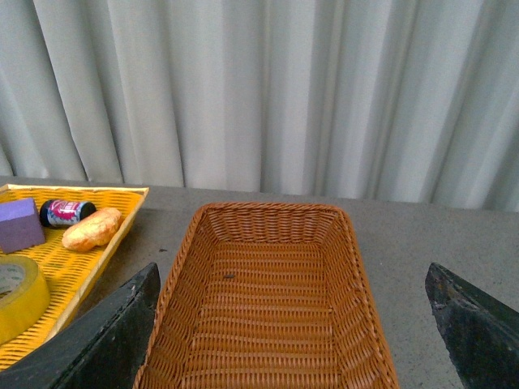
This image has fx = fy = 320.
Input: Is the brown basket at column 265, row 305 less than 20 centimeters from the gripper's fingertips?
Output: No
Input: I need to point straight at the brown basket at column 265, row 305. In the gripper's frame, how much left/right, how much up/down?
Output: 0.1 centimeters to the left / 26.1 centimeters down
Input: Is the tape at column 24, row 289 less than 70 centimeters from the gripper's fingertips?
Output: Yes
